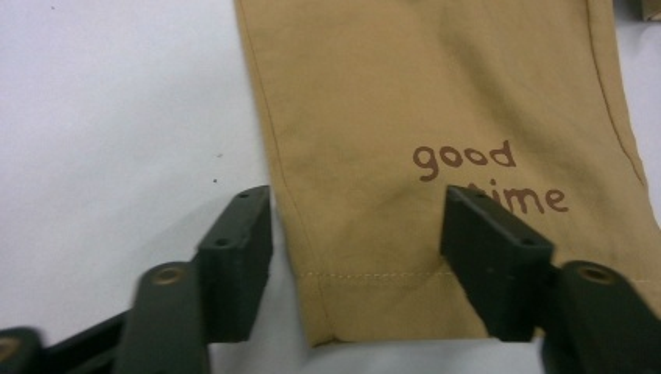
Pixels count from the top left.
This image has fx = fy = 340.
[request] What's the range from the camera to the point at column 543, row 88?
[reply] 14.4 cm
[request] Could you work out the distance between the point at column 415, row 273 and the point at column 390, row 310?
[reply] 1.9 cm
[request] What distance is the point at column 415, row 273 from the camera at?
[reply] 9.7 cm
